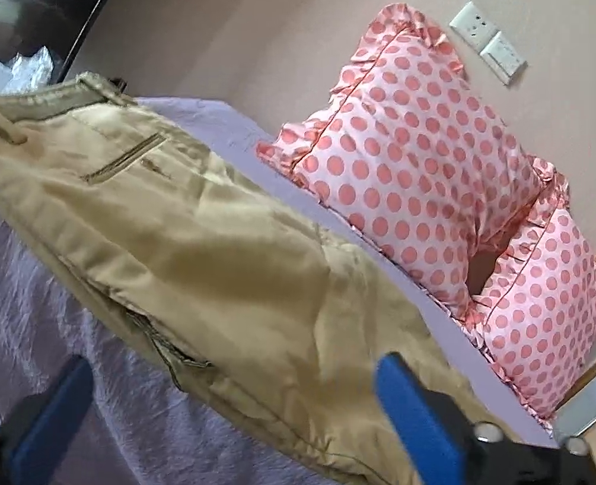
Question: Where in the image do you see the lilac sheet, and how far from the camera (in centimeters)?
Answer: (0,288), 14cm

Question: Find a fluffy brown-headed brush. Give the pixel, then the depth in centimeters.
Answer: Fluffy brown-headed brush not found

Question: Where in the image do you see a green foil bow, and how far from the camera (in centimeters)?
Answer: Not in frame

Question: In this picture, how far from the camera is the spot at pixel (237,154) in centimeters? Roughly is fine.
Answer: About 43cm

